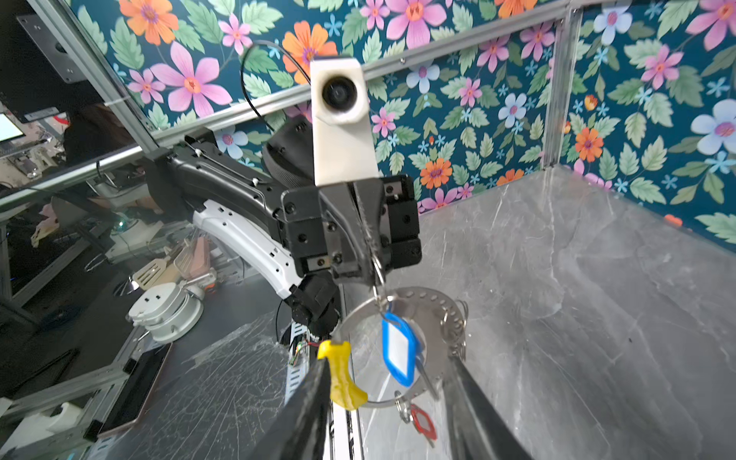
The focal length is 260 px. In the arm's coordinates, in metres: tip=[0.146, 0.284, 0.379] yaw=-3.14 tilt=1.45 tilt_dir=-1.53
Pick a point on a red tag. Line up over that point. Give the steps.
Red tag: at (423, 422)
Spot straight below the gripper: below the picture
Offset right in the picture ≈ 0.014 m
Offset up in the picture ≈ -0.021 m, after correcting for the viewing angle (in raw pixels, the point is above the landing spot)
Picture right, in the arm's axes = (cos(yaw), sin(yaw)) = (cos(-3.14), sin(-3.14)) = (-1.000, -0.002)
Picture up, in the arm's axes = (-sin(yaw), cos(yaw)) = (0.002, -1.000)
Move = offset right * picture right + offset up * picture up = 0.014 * (-1.000, -0.002) + (-0.021) * (0.002, -1.000) = (-0.014, 0.021) m
Target = tip + move = (0.146, 0.284) + (-0.014, 0.021) = (0.132, 0.305) m
Length of the move = sqrt((-0.014)^2 + 0.021^2) = 0.025 m
Lined up before moving (within 0.02 m)? 0.025 >= 0.02, so no
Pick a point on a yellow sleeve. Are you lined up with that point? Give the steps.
Yellow sleeve: at (342, 374)
Spot straight below the gripper: below the picture
Offset right in the picture ≈ -0.027 m
Offset up in the picture ≈ 0.015 m
Picture right, in the arm's axes = (cos(yaw), sin(yaw)) = (cos(-3.14), sin(-3.14)) = (-1.000, -0.002)
Picture up, in the arm's axes = (-sin(yaw), cos(yaw)) = (0.002, -1.000)
Move = offset right * picture right + offset up * picture up = -0.027 * (-1.000, -0.002) + 0.015 * (0.002, -1.000) = (0.027, -0.015) m
Target = tip + move = (0.146, 0.284) + (0.027, -0.015) = (0.173, 0.269) m
Length of the move = sqrt(0.027^2 + (-0.015)^2) = 0.031 m
Lined up (within 0.02 m)? 0.031 >= 0.02, so no
